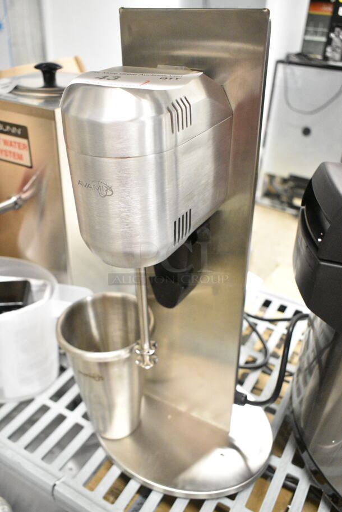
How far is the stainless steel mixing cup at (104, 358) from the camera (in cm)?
56.1
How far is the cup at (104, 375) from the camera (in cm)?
56.1
